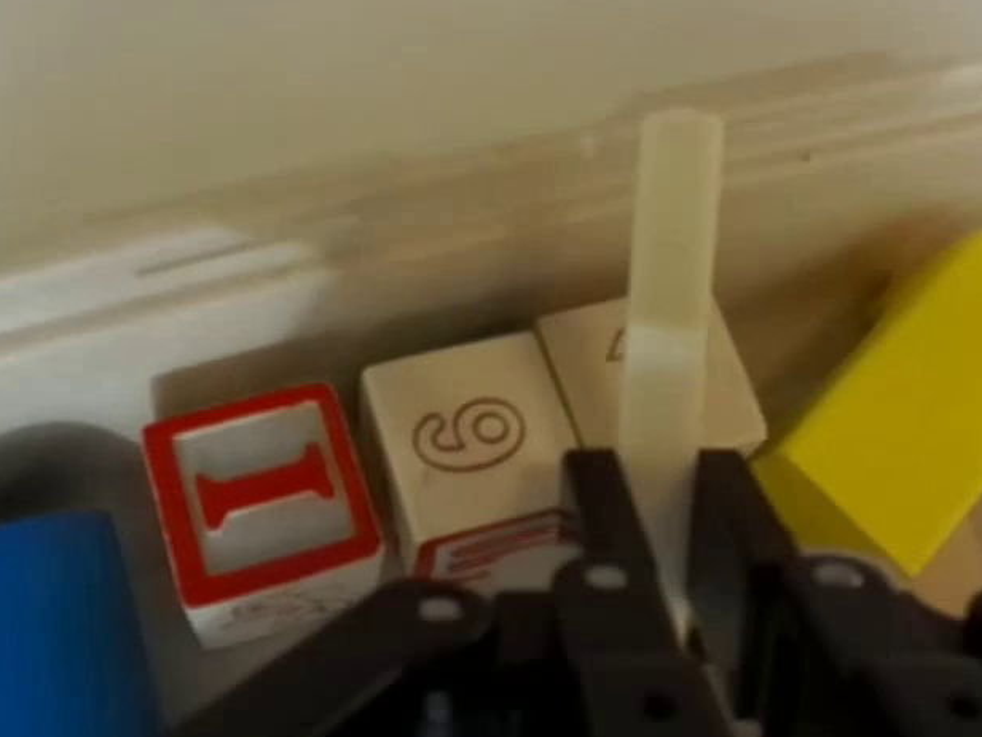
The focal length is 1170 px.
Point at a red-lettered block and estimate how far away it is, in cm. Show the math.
Pixel: (268, 522)
Edges: (165, 540), (365, 487)
Apparent span = √((365 - 165)² + (540 - 487)²) = 207 px
Actual span ≈ 3.1 cm
Distance from the camera = focal length × actual span / apparent span = 1170 × 3.1 / 207 = 17.5 cm
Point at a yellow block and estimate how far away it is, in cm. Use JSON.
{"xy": [877, 474], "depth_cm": 18.9}
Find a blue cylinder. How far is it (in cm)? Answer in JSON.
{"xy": [48, 693], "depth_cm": 16.3}
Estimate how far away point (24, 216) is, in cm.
21.4
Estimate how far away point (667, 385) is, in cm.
16.0
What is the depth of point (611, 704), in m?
0.10
